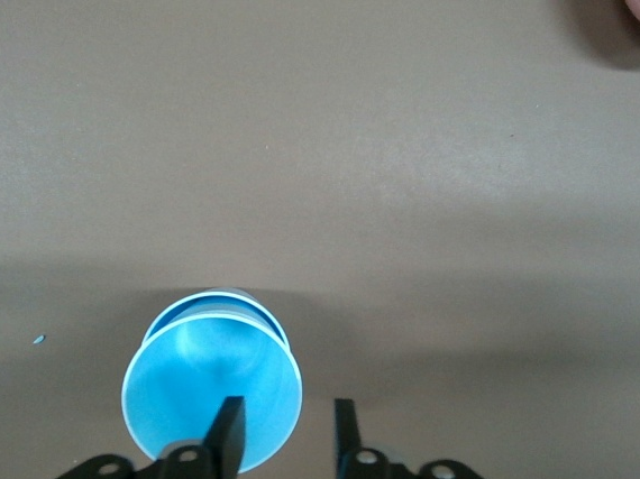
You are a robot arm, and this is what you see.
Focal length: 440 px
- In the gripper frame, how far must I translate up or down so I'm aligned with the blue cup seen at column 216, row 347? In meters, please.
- Offset is 0.003 meters up.
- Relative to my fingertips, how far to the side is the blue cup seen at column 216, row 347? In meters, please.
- It comes to 0.056 meters to the left.
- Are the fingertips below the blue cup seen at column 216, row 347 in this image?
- Yes.
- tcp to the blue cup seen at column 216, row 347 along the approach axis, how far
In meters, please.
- About 0.124 meters.
